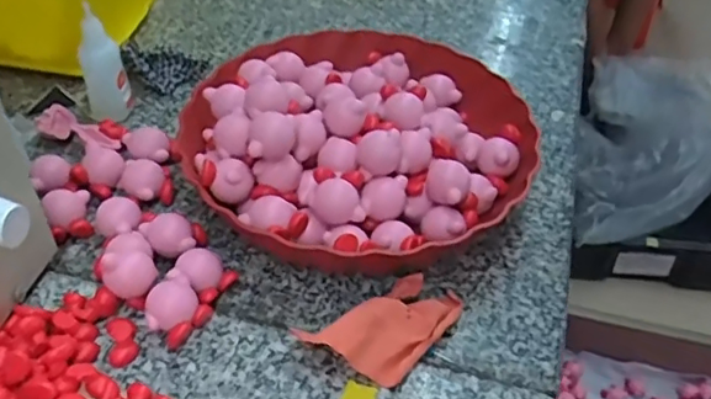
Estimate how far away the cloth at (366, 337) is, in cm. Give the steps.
Opposite edges: (292, 332), (462, 305)
Real span ≈ 10.0 cm
Apparent span = √((462 - 292)² + (332 - 305)²) = 172 px
Focal length ≈ 690 px
Depth = focal length · real span / apparent span = 690 · 10.0 / 172 = 40.1 cm
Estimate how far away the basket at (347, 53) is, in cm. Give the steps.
Opposite edges: (175, 146), (539, 146)
Real span ≈ 25.8 cm
Apparent span = 539 - 175 = 364 px
Depth = focal length · real span / apparent span = 690 · 25.8 / 364 = 48.9 cm
